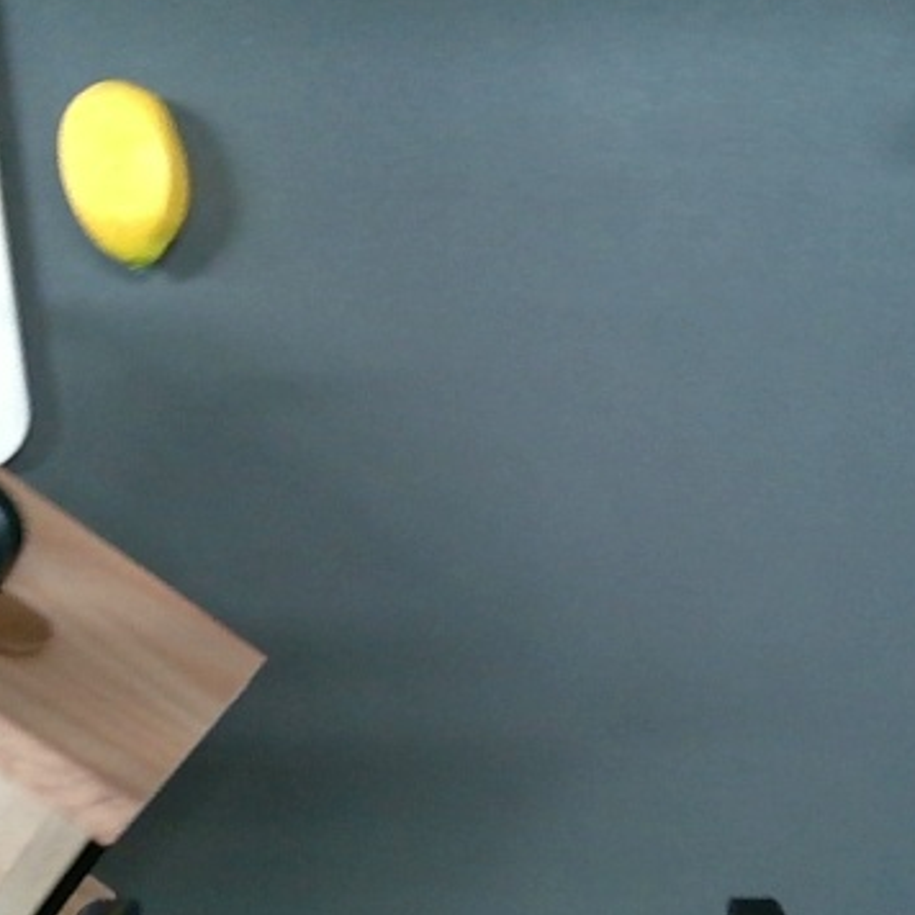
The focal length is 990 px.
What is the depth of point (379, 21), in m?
0.490
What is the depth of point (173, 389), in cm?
53.5
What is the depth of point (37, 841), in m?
0.310
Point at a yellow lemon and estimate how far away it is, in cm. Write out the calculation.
Position in the image: (124, 170)
Edge pixels: (66, 188), (183, 159)
Apparent span = sqrt((183 - 66)^2 + (188 - 159)^2) = 121 px
Actual span: about 5.8 cm
Depth = focal length * actual span / apparent span = 990 * 5.8 / 121 = 47.5 cm
